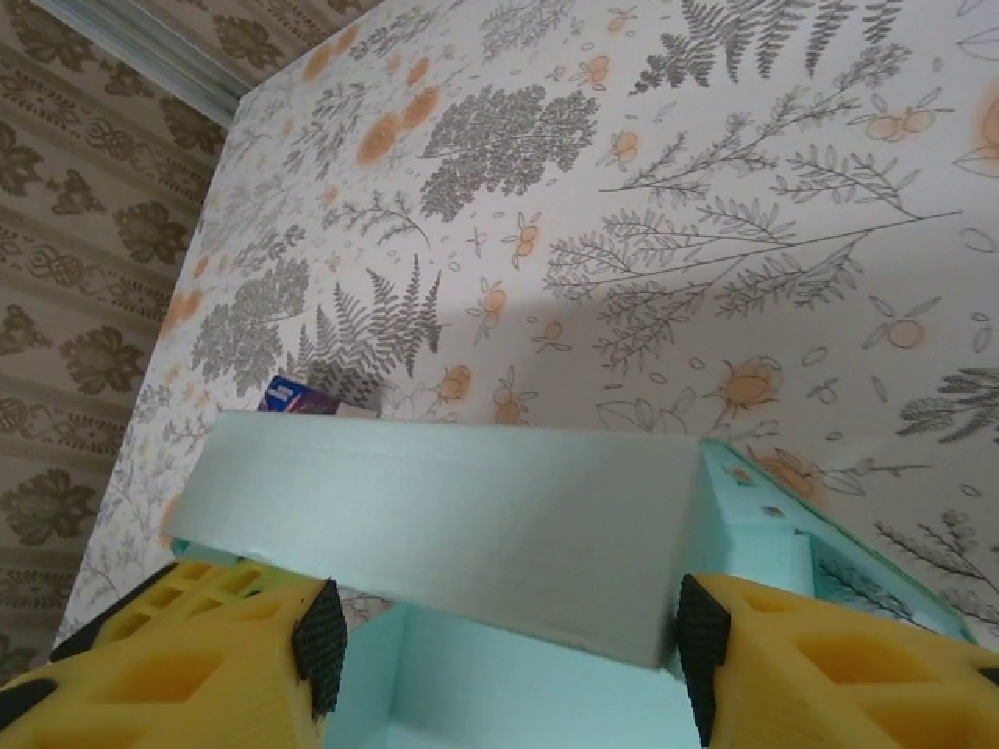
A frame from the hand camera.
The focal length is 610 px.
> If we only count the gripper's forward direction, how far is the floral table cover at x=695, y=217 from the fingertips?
Close to 0.177 m.
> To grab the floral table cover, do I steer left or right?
The answer is right.
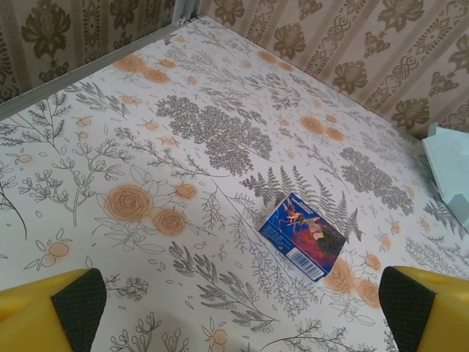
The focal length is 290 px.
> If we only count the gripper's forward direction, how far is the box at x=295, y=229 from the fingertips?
Close to 0.154 m.
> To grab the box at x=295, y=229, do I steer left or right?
The answer is right.
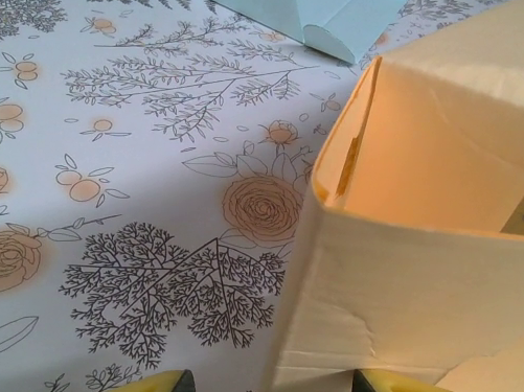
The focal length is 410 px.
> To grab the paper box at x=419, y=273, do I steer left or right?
The answer is right.
